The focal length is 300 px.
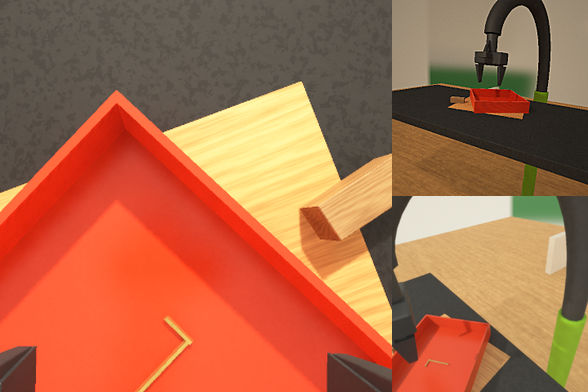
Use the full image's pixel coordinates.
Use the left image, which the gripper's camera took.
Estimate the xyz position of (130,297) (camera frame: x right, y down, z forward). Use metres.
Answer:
(-0.045, 0.068, 0.194)

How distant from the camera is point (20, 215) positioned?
0.160 m

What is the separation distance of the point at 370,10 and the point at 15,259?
302 mm

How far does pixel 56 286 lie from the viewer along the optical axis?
188 mm

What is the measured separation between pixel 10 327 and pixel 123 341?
77 millimetres

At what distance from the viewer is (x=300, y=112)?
22.5cm

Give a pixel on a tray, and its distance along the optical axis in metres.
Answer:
(109, 305), 0.192 metres

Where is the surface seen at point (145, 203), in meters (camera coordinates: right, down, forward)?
(-0.035, 0.005, 0.202)

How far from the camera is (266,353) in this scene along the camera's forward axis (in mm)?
203

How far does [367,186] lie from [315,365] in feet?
0.398

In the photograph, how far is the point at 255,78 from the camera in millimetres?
223

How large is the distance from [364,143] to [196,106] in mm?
120

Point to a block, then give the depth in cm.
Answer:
[361,196], 19.8 cm

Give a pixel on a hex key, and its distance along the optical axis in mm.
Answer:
(164, 364), 190 mm

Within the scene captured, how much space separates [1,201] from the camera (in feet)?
0.627

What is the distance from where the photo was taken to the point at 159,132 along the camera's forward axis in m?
0.162

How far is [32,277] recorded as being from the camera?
0.612ft
